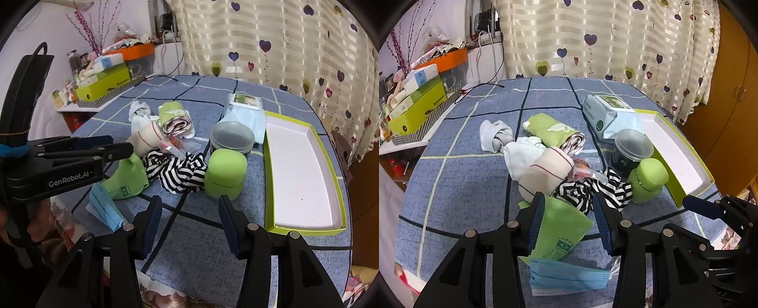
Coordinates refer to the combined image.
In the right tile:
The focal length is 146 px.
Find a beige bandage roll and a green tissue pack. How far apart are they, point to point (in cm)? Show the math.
Beige bandage roll: at (549, 168), depth ≈ 18.2 cm
Green tissue pack: at (563, 227), depth ≈ 16.7 cm
Offset across the image ≈ 7.5 cm
Depth offset = 18.2 − 16.7 = 1.5 cm
Total distance = √(offset across the image² + depth offset²) = √(7.5² + 1.5²) = 7.6 cm
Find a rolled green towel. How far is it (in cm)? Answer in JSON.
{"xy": [549, 128], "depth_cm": 24.2}
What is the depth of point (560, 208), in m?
0.17
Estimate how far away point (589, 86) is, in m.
0.54
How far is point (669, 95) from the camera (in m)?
0.78
